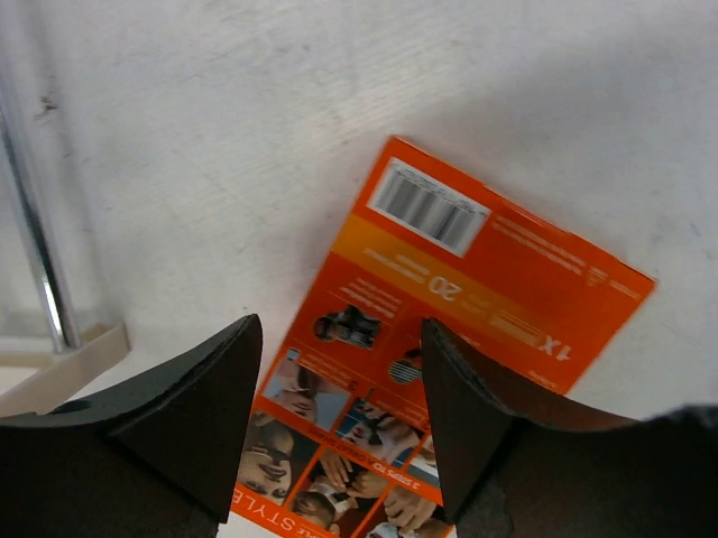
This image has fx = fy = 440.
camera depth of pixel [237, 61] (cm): 15.9
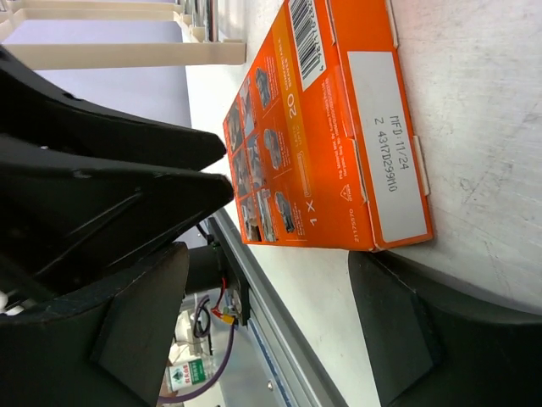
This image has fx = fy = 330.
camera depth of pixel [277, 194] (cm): 16.5
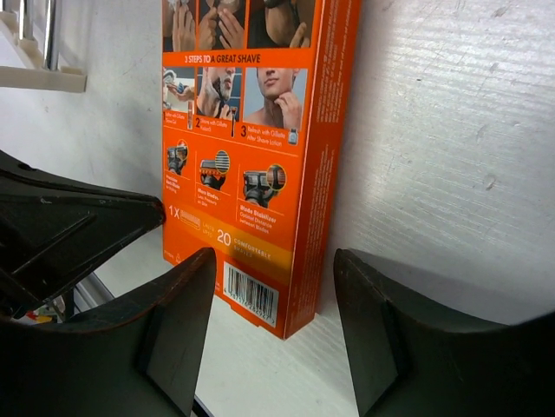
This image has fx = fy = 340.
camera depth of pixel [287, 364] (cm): 18.7
